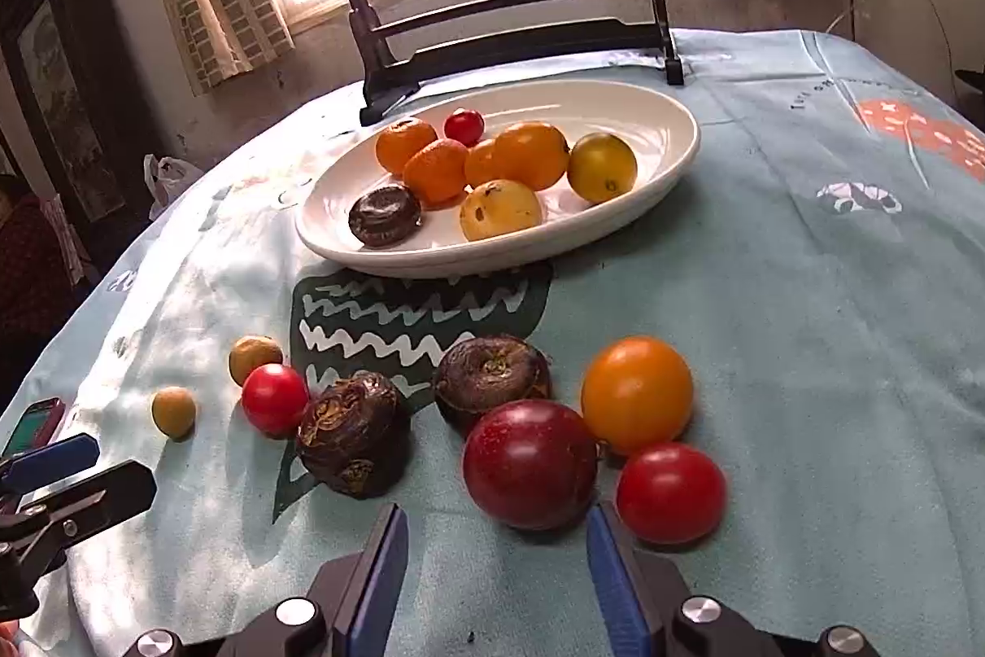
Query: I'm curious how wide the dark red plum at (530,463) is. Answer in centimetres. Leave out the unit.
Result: 3.8
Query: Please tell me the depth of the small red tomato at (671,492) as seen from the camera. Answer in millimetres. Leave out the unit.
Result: 125
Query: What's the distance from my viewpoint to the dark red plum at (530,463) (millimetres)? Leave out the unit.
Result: 131
